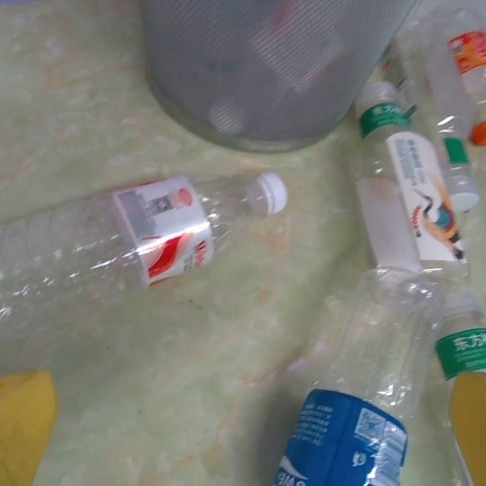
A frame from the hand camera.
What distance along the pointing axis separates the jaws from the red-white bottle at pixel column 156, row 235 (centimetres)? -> 14.7 cm.
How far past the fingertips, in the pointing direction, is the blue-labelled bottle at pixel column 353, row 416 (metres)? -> That'd be 0.073 m.
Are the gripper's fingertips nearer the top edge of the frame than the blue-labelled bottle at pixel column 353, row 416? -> Yes.
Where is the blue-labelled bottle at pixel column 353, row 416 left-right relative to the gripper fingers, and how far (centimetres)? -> Just about 5.5 cm to the right.
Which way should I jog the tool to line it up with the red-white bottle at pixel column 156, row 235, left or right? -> My answer: left.
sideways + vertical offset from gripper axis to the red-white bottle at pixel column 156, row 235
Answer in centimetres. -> It's 6.0 cm to the left and 4.3 cm down in the gripper's frame.
